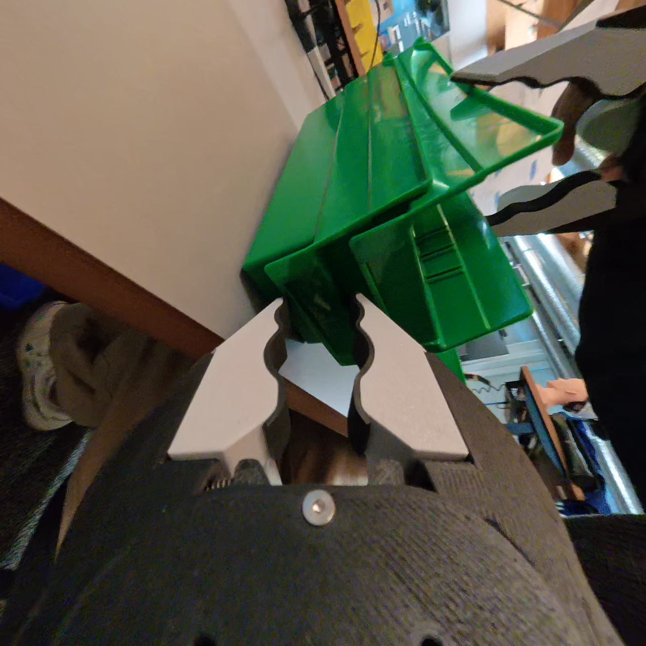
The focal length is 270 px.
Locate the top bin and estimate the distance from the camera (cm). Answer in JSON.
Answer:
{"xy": [430, 105], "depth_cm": 15.5}

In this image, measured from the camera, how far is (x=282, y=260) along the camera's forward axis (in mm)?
128

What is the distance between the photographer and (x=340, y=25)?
1.344 meters

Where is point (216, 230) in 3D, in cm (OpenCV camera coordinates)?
(-5.7, -5.0, 14.5)

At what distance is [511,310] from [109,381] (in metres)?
0.369

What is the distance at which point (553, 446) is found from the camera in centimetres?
149.9

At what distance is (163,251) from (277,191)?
114 mm

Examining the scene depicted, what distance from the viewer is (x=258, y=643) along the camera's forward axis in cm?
3.7

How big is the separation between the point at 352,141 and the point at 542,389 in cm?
211.3

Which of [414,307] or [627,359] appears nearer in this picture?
[414,307]

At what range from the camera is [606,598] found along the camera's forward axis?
0.207 meters

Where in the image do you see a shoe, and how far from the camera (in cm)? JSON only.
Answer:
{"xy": [42, 367], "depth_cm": 57.8}

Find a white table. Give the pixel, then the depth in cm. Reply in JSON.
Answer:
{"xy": [140, 122], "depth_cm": 11.8}

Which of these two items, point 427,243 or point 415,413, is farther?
point 427,243

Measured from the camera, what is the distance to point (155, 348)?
0.919 feet

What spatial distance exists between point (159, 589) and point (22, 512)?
839 mm

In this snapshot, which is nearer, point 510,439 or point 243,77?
point 510,439

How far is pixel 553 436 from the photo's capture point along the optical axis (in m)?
1.500

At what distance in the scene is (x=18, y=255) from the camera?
0.276 feet

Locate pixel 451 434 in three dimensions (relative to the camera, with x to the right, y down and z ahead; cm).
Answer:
(3.2, 2.8, 6.7)
